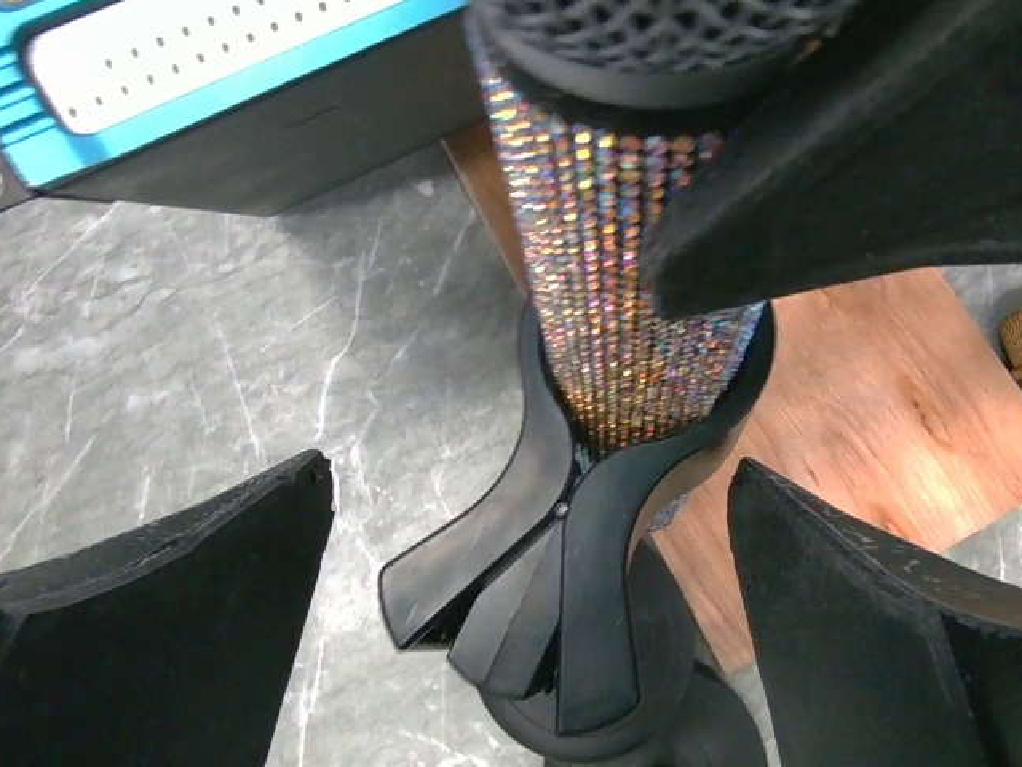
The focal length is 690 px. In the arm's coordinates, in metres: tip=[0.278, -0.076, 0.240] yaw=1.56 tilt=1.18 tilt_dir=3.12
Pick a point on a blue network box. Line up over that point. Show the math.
Blue network box: pixel (217, 104)
Spot straight below the gripper: (528, 468)
Offset right in the picture ~ -0.061 m
Offset up in the picture ~ 0.063 m
Picture right, in the arm's axes = (cos(yaw), sin(yaw)) = (cos(1.56), sin(1.56)) = (0.011, 1.000)
Picture up, in the arm's axes = (-sin(yaw), cos(yaw)) = (-1.000, 0.011)
Move = offset right * picture right + offset up * picture up = -0.061 * (0.011, 1.000) + 0.063 * (-1.000, 0.011) = (-0.064, -0.060) m
Target = tip + move = (0.278, -0.076) + (-0.064, -0.060) = (0.214, -0.136) m
Length of the move = sqrt((-0.064)**2 + (-0.060)**2) = 0.088 m
Already lined up (within 0.02 m)? 0.088 >= 0.02, so no
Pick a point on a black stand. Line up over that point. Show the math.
Black stand: pixel (532, 590)
Spot straight below the gripper: (528, 468)
Offset right in the picture ~ 0.001 m
Offset up in the picture ~ -0.026 m
Picture right, in the arm's axes = (cos(yaw), sin(yaw)) = (cos(1.56), sin(1.56)) = (0.011, 1.000)
Picture up, in the arm's axes = (-sin(yaw), cos(yaw)) = (-1.000, 0.011)
Move = offset right * picture right + offset up * picture up = 0.001 * (0.011, 1.000) + (-0.026) * (-1.000, 0.011) = (0.026, 0.001) m
Target = tip + move = (0.278, -0.076) + (0.026, 0.001) = (0.304, -0.075) m
Length of the move = sqrt(0.026**2 + 0.001**2) = 0.026 m
Already lined up (within 0.02 m)? 0.026 >= 0.02, so no
